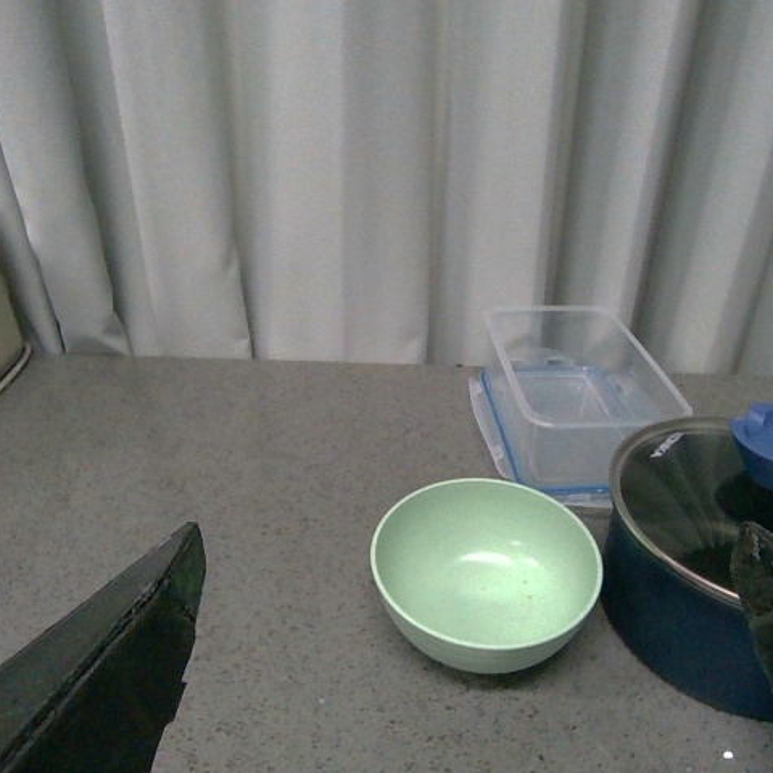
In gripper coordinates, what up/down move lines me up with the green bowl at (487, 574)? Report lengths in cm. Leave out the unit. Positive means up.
-25.7
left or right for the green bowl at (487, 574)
right
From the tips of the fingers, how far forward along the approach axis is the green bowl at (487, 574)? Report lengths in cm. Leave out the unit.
24.3
